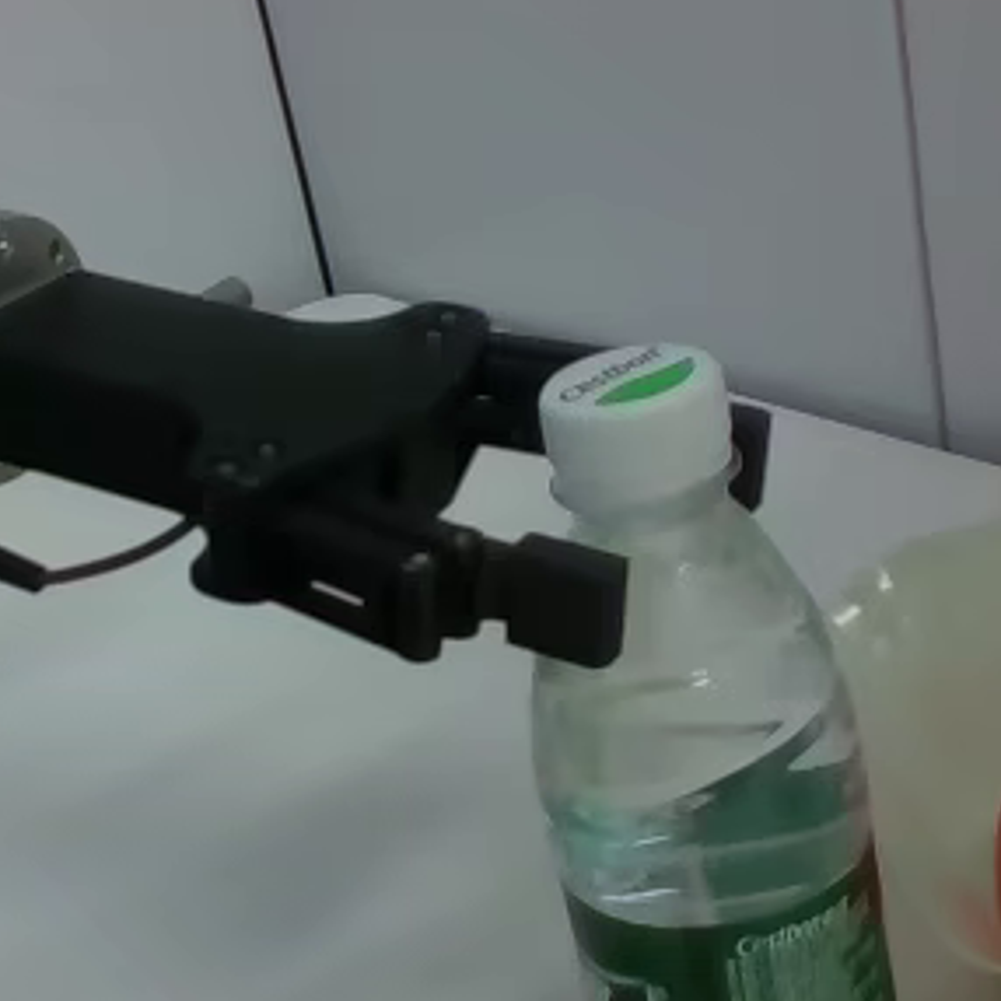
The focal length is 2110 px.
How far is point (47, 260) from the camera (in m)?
0.421
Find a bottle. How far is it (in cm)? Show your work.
Location: (715, 838)
Edge pixels: (547, 826), (864, 766)
Size in pixels = √((864 − 547)² + (826 − 766)²) = 323 px
True size ≈ 5.7 cm
Distance from the camera = focal length × true size ÷ size in pixels = 2110 × 5.7 ÷ 323 = 37.2 cm
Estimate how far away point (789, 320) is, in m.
0.771
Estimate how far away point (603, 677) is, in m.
0.369
